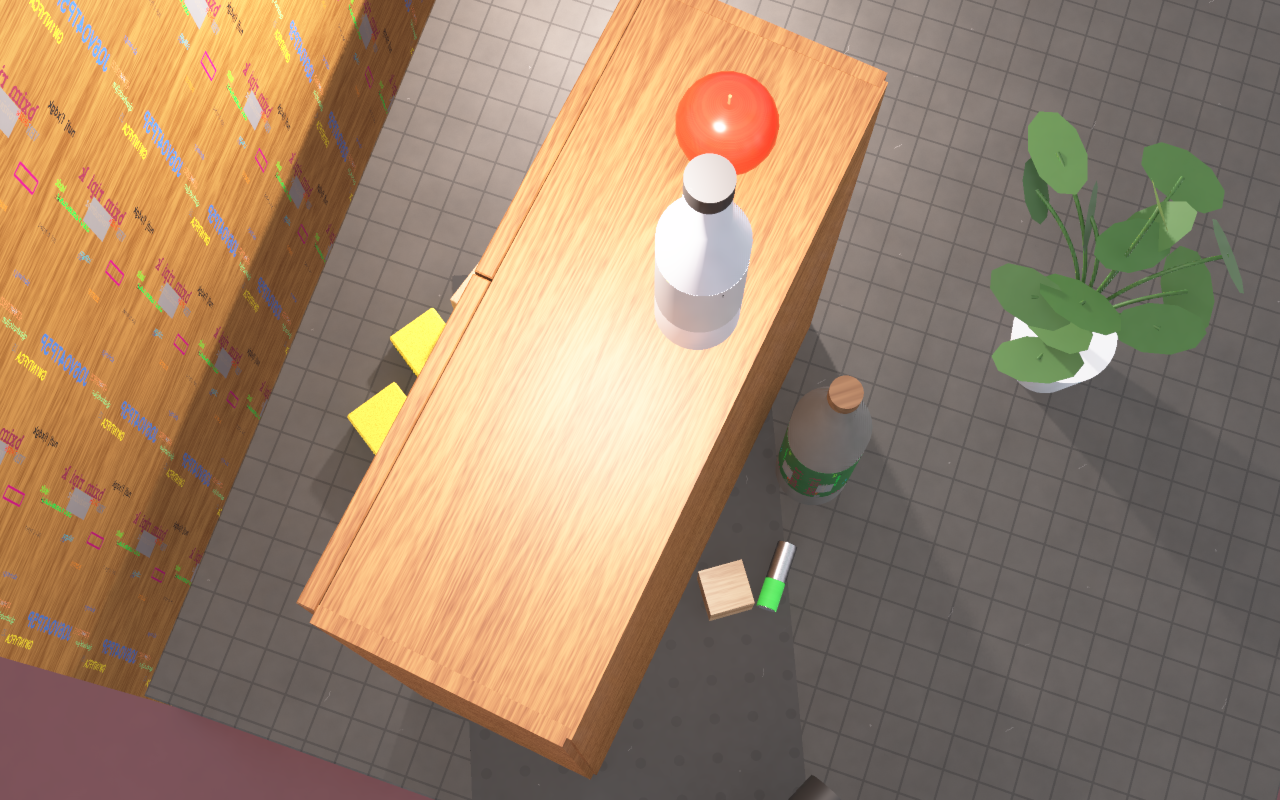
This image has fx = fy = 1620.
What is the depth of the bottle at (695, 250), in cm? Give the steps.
Actual size ≈ 5.8 cm
Opposite edges: (655, 250), (750, 252)
Size in pixels = √((750 - 655)² + (252 - 250)²) = 95 px
Depth = focal length × actual size / size in pixels = 1620 × 5.8 / 95 = 98.9 cm
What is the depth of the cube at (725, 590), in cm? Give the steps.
Actual size ≈ 4.9 cm
Opposite edges: (718, 566), (732, 614)
Size in pixels = √((732 - 718)² + (614 - 566)²) = 50 px
Depth = focal length × actual size / size in pixels = 1620 × 4.9 / 50 = 158.8 cm
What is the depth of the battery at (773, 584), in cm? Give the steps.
Actual size ≈ 7.1 cm
Opposite edges: (765, 609), (787, 543)
Size in pixels = √((787 - 765)² + (609 - 543)²) = 70 px
Depth = focal length × actual size / size in pixels = 1620 × 7.1 / 70 = 164.3 cm
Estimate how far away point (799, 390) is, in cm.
171.3
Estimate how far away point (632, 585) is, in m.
1.080
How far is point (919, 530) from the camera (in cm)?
167.3
